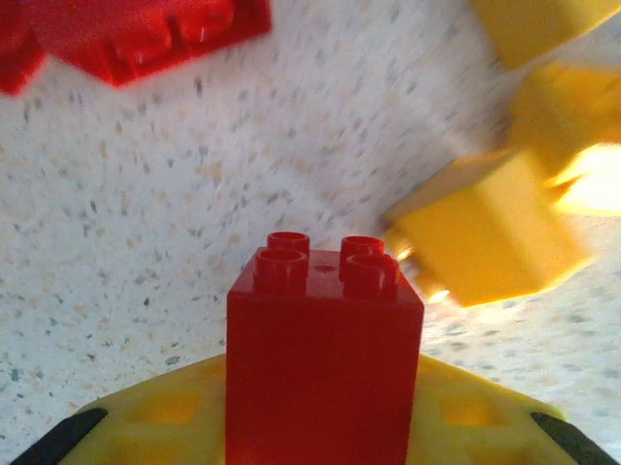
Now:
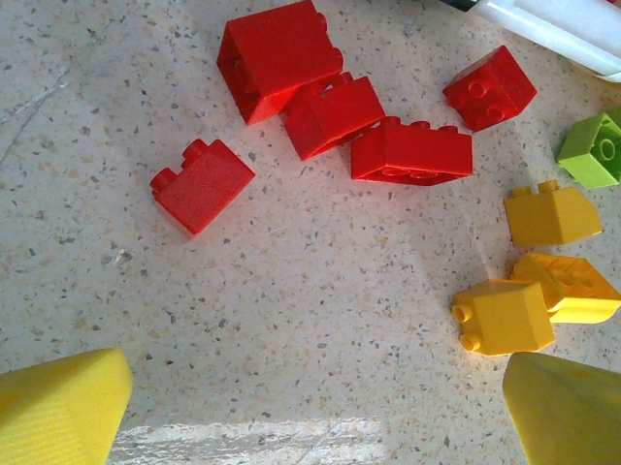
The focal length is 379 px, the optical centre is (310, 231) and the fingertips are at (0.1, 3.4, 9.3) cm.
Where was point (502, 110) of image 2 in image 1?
out of view
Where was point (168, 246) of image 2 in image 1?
out of view
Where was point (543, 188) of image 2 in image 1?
out of view
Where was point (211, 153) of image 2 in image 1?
out of view
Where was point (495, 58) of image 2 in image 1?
out of view
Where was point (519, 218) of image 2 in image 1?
[501, 9]
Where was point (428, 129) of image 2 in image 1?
out of view
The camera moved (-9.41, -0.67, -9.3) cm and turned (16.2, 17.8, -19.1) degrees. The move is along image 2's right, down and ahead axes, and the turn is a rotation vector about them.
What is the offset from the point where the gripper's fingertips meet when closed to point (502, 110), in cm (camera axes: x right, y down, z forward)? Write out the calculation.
In image 1: out of view, so can't triangulate
Estimated depth ≈ 19.1 cm
Right of the camera ≈ 9.8 cm
Down from the camera ≈ -6.2 cm
From the fingertips = (right, down, depth) - fingertips = (9.8, -6.2, 19.1) - (0.1, 3.4, 9.3) = (9.7, -9.6, 9.8) cm
If I closed now, would that point be between the fingertips? no
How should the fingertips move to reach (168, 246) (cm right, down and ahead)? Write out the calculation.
In image 1: out of view, so can't triangulate
Estimated depth ≈ 15.5 cm
Right of the camera = (x - centre x) × depth / focal length = (168 - 310) × 15.5 / 379 = -5.8 cm
Down from the camera = (y - centre y) × depth / focal length = (246 - 231) × 15.5 / 379 = 0.6 cm
From the fingertips = (right, down, depth) - fingertips = (-5.8, 0.6, 15.5) - (0.1, 3.4, 9.3) = (-5.9, -2.8, 6.2) cm
If I closed now, would that point be between the fingertips? no
